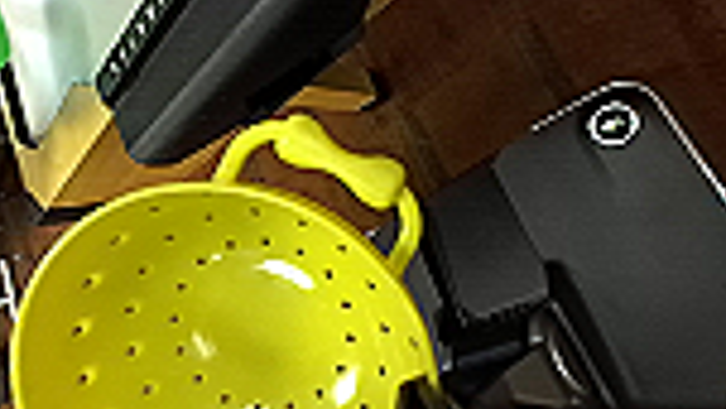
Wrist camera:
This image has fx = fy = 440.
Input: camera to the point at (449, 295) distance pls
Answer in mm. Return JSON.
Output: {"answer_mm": 755}
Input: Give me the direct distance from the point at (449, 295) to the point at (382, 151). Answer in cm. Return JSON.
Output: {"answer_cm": 48.9}
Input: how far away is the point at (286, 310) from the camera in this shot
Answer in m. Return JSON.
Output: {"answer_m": 0.164}
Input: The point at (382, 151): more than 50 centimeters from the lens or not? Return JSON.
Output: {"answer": true}
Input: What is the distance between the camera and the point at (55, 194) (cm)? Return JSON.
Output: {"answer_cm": 46.0}
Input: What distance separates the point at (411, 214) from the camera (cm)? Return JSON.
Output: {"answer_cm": 16.5}
